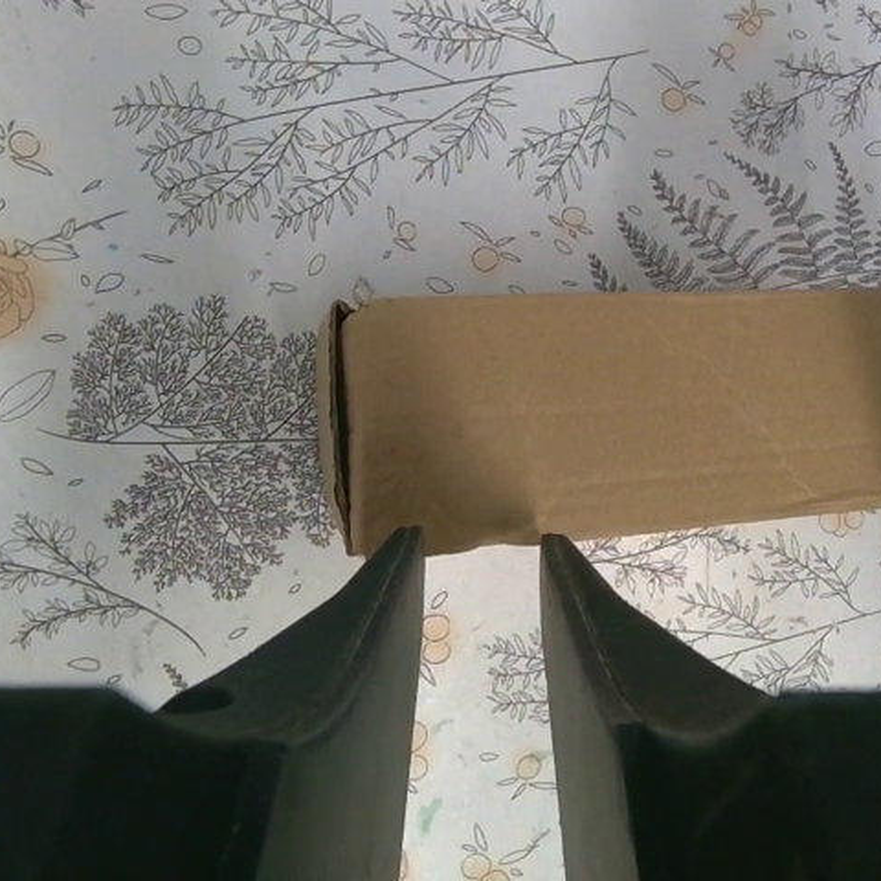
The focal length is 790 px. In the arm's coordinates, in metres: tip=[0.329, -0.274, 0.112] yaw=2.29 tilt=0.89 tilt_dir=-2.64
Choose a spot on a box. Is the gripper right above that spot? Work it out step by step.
Box: pixel (577, 413)
Spot straight below the gripper: (474, 541)
Gap right in the image ≈ 0.022 m
Gap up in the image ≈ 0.026 m
Image right, in the arm's axes = (cos(yaw), sin(yaw)) = (cos(2.29), sin(2.29)) = (-0.659, 0.752)
Image up, in the arm's axes = (-sin(yaw), cos(yaw)) = (-0.752, -0.659)
Move = gap right · image right + gap up · image up = 0.022 · (-0.659, 0.752) + 0.026 · (-0.752, -0.659) = (-0.034, -0.001) m
New position = tip + move = (0.329, -0.274) + (-0.034, -0.001) = (0.295, -0.275) m
Length of the move = √((-0.034)² + (-0.001)²) = 0.034 m
Lined up (within 0.02 m)? 0.034 ≥ 0.02, so no
